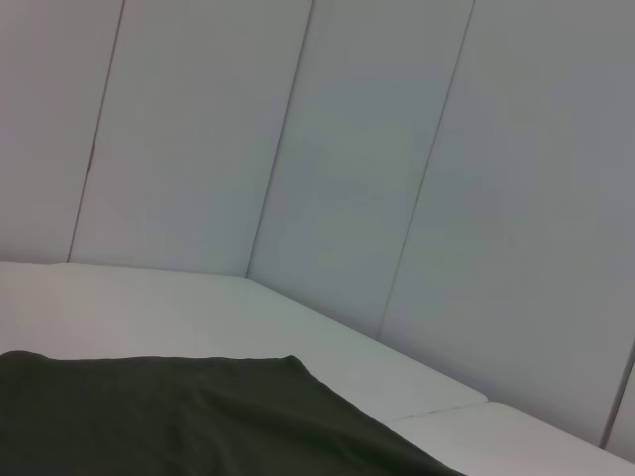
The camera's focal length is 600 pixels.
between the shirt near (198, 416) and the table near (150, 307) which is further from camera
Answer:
The table
